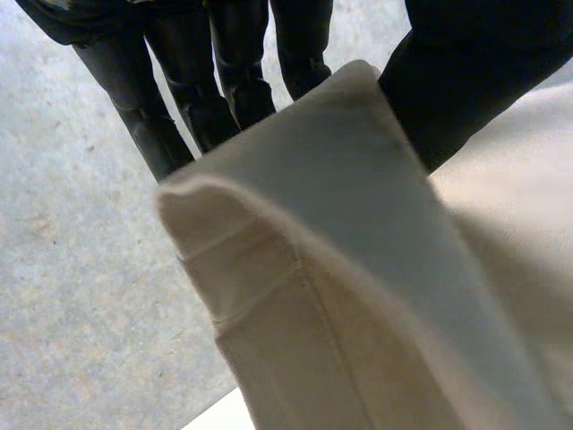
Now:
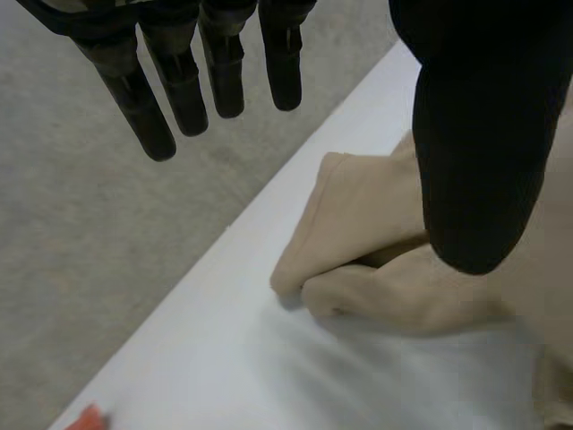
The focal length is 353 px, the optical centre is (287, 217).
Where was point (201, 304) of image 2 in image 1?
out of view
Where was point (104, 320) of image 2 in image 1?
out of view
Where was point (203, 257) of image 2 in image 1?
[226, 398]
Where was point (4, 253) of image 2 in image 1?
[45, 350]
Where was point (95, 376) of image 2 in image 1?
out of view
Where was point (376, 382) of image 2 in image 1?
out of view
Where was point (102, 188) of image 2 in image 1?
[155, 306]
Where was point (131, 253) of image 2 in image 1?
[158, 376]
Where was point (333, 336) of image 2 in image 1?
out of view
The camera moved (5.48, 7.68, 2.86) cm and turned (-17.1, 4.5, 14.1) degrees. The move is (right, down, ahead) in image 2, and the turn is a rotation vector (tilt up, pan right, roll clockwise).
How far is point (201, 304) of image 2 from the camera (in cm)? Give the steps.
In image 1: out of view, so can't triangulate
Depth by eye ≈ 51.3 cm
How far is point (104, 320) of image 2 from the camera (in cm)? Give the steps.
In image 1: out of view, so can't triangulate
Depth by eye ≈ 59.5 cm
